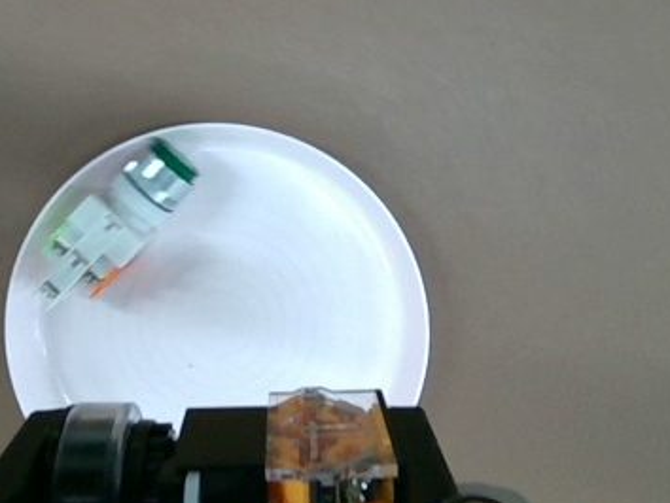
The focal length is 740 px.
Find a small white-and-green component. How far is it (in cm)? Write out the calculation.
Pixel: (105, 231)
Edges: (46, 296), (178, 151)
Size in the image = √((178 - 46)² + (296 - 151)²) = 196 px
Actual size ≈ 8.4 cm
Distance from the camera = focal length × actual size / size in the image = 740 × 8.4 / 196 = 31.7 cm
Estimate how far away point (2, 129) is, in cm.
33.6
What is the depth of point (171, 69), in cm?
33.4
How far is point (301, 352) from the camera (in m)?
0.337
